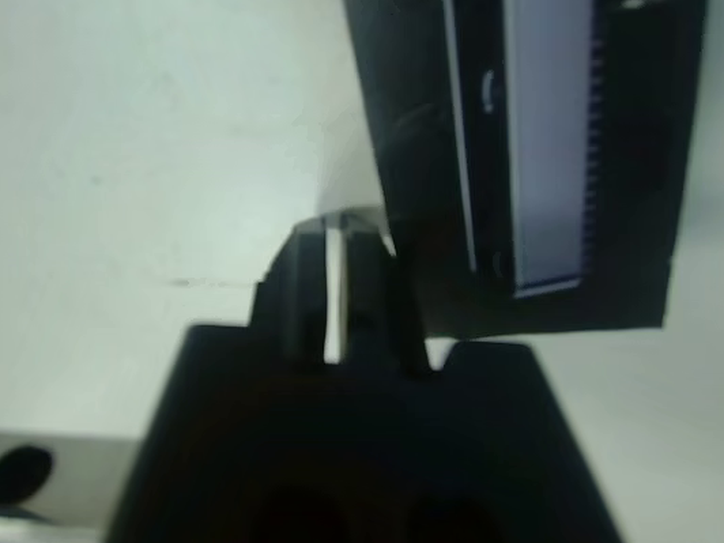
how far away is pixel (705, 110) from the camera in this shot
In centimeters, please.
8.9 cm.
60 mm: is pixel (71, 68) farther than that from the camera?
Yes.
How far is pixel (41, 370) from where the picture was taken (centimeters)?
18.3 cm.
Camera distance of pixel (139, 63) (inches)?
3.9 in.
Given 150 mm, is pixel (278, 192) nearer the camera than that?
Yes.
